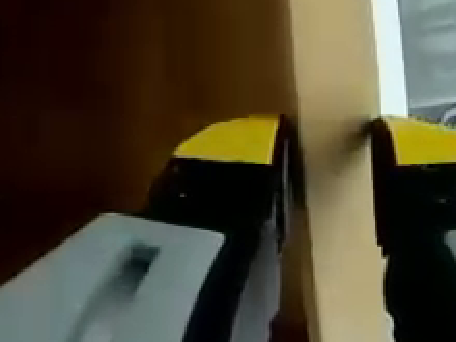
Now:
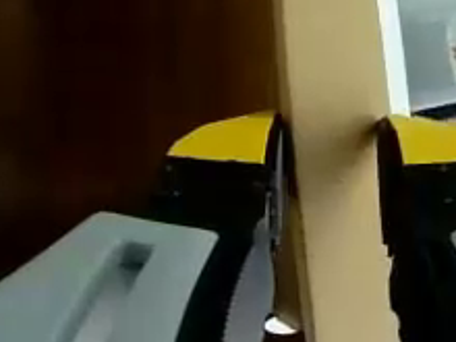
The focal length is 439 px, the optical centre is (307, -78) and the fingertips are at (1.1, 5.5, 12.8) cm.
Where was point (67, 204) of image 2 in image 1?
[35, 188]
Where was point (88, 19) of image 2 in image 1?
out of view
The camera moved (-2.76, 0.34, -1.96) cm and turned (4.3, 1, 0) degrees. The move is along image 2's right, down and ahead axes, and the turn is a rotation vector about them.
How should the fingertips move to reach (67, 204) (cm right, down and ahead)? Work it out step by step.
In image 1: (35, 188)
Lens distortion: too large to triangulate
Depth ≈ 20.9 cm
Right of the camera ≈ -15.6 cm
Down from the camera ≈ 18.3 cm
Offset = (right, down, depth) - fingertips = (-15.6, 18.3, 20.9) - (1.1, 5.5, 12.8) = (-16.7, 12.8, 8.1) cm
Between the fingers? no
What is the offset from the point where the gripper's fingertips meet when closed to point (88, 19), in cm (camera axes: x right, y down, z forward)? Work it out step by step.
In image 1: out of view, so can't triangulate
Depth ≈ 27.2 cm
Right of the camera ≈ -15.2 cm
Down from the camera ≈ 6.8 cm
Offset = (right, down, depth) - fingertips = (-15.2, 6.8, 27.2) - (1.1, 5.5, 12.8) = (-16.3, 1.3, 14.4) cm
Between the fingers? no
